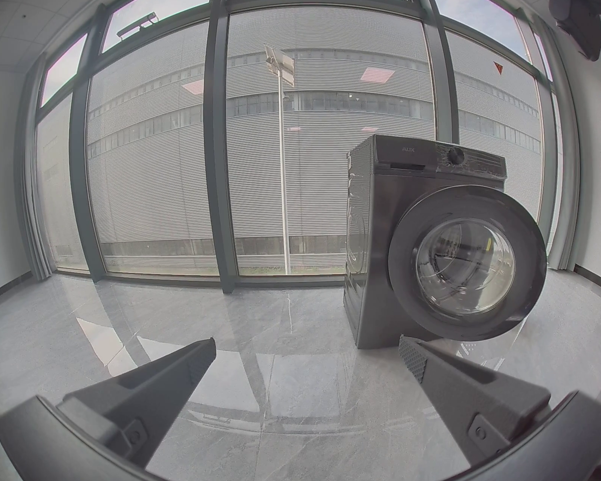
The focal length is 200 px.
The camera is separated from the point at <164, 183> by 118 centimetres.
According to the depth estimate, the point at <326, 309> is 107 centimetres from the camera.
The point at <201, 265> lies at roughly 136 centimetres from the camera.
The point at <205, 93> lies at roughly 90 centimetres from the camera.
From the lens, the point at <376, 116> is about 104 centimetres away.
